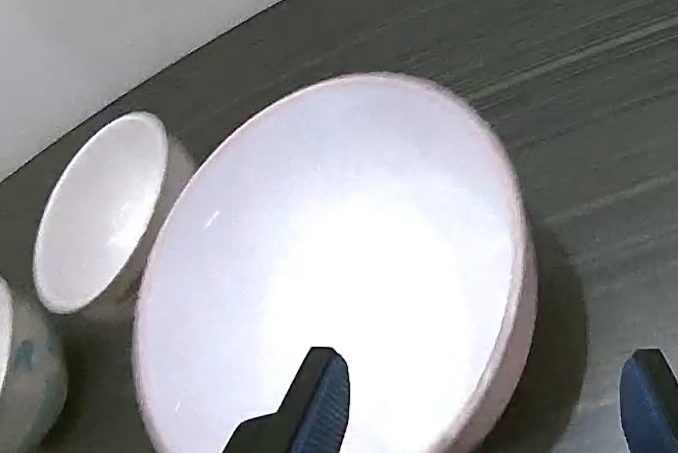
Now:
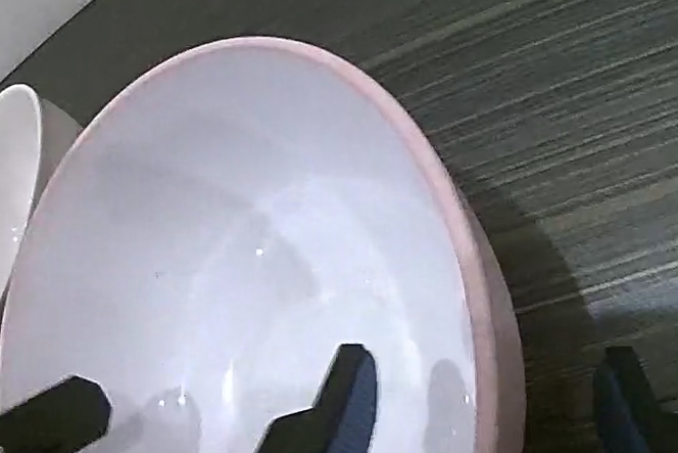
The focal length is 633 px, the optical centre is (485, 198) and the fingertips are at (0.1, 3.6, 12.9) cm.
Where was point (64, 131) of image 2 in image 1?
[185, 150]
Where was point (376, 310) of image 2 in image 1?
[444, 308]
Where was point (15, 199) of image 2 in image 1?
[123, 205]
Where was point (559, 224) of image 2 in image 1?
[570, 242]
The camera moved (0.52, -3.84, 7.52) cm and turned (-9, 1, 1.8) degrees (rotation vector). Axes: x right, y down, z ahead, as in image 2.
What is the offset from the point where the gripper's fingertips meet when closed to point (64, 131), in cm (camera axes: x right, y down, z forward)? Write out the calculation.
In image 1: (185, 150)
Lens distortion: too large to triangulate
Depth ≈ 20.2 cm
Right of the camera ≈ -16.1 cm
Down from the camera ≈ -2.6 cm
From the fingertips = (right, down, depth) − fingertips = (-16.1, -2.6, 20.2) − (0.1, 3.6, 12.9) = (-16.2, -6.2, 7.3) cm
Would closing now pinch that exact spot? no
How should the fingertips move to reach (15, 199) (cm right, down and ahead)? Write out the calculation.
In image 1: (123, 205)
Lens distortion: too large to triangulate
Depth ≈ 24.9 cm
Right of the camera ≈ -23.2 cm
Down from the camera ≈ 0.1 cm
From the fingertips = (right, down, depth) − fingertips = (-23.2, 0.1, 24.9) − (0.1, 3.6, 12.9) = (-23.3, -3.5, 12.0) cm
Would closing now pinch that exact spot? no
